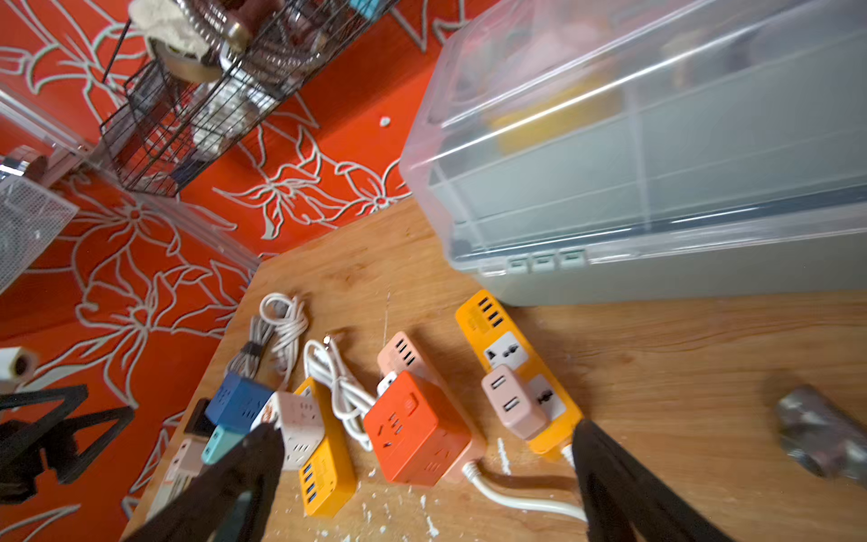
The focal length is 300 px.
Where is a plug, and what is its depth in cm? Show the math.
Position in the image: (519, 411)
Endpoints: (497, 416), (528, 391)
Apparent size = sqrt((528 - 497)^2 + (416 - 391)^2) = 40 px
Physical size ≈ 2.8 cm
Depth = focal length * physical size / apparent size = 300 * 2.8 / 40 = 21.0 cm
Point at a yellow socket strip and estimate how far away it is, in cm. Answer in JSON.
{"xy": [501, 345], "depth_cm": 30.2}
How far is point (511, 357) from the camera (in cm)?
28.9
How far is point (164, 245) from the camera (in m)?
0.757
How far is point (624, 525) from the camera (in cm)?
8.1
